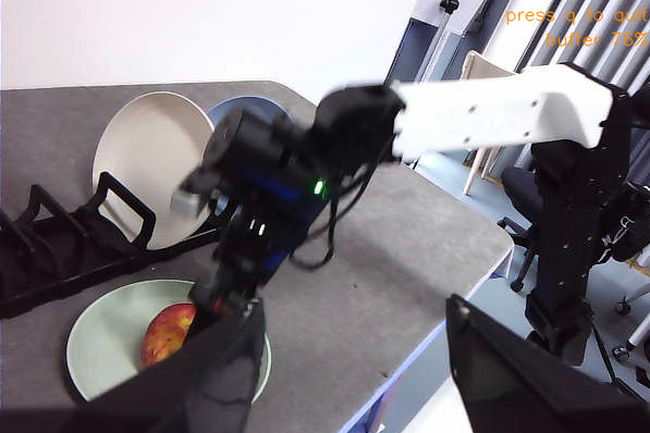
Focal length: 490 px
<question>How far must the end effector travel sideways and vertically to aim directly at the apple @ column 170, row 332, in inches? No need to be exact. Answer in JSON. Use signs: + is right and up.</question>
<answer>{"right_in": -8, "up_in": -9}</answer>
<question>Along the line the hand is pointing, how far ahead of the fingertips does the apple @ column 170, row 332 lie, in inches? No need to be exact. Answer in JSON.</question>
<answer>{"result_in": 13}</answer>
